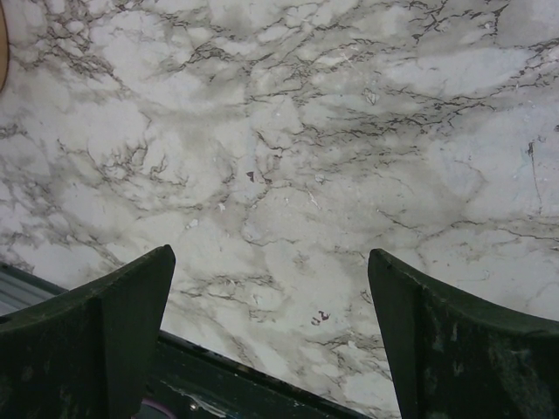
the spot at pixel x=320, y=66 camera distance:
23.6 cm
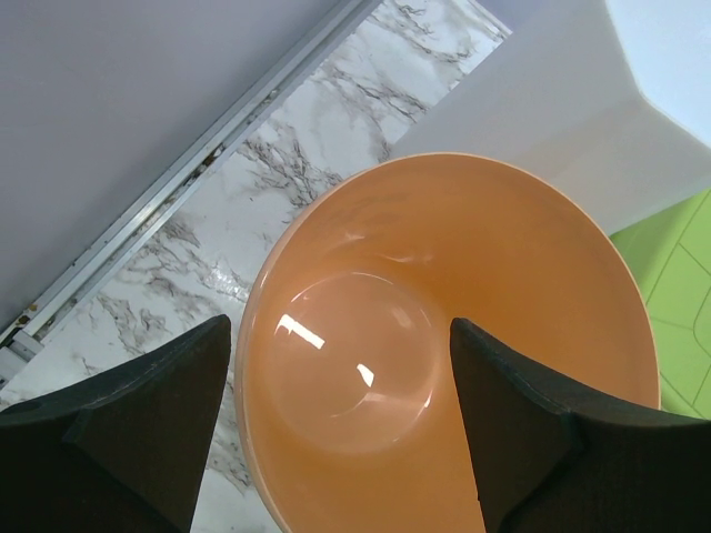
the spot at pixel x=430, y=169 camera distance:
24.5 cm
